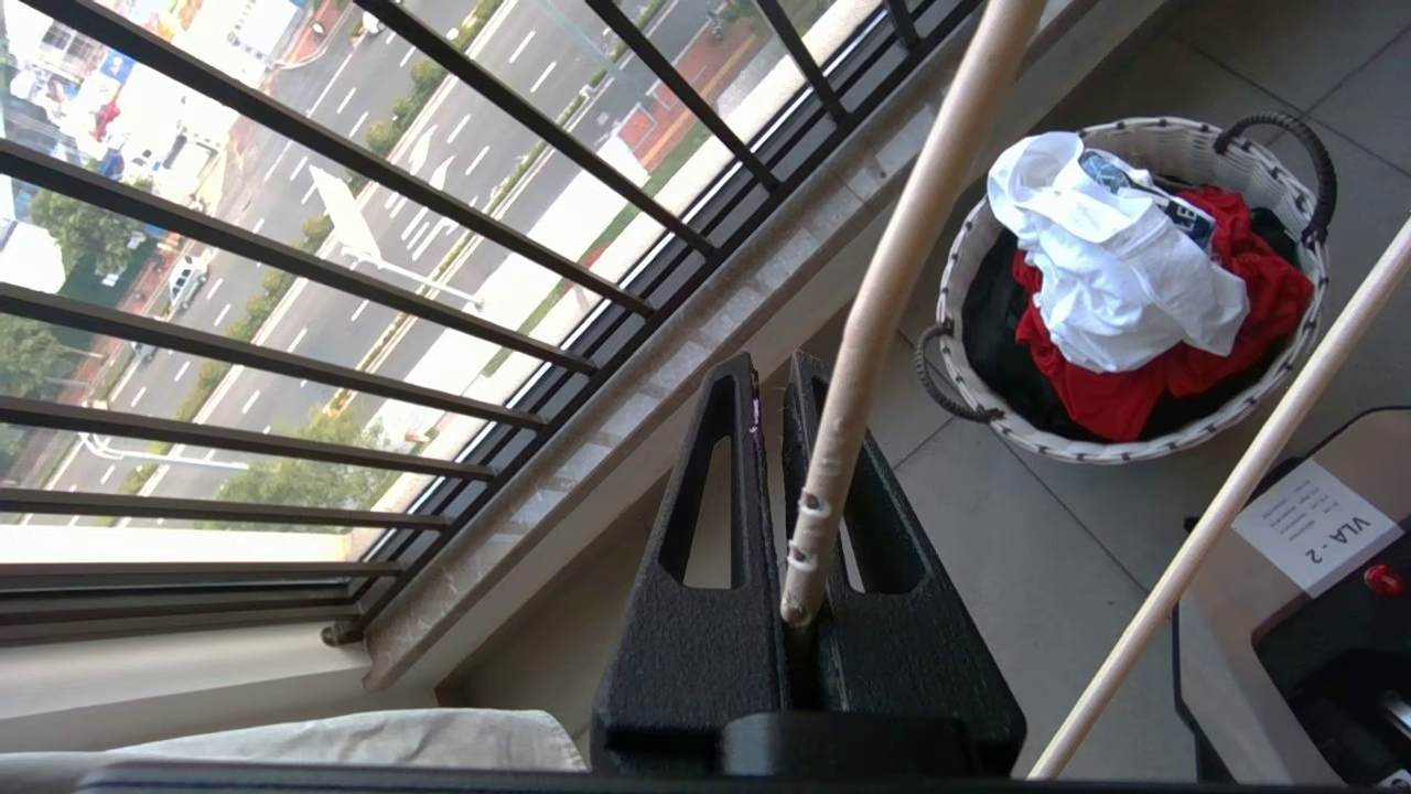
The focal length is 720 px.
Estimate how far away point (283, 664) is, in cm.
120.7
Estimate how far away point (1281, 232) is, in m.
0.732
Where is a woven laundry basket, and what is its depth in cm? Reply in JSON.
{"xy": [1146, 447], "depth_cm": 75.2}
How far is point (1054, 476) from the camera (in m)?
1.069
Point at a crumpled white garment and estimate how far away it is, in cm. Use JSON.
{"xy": [1113, 265], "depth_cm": 66.0}
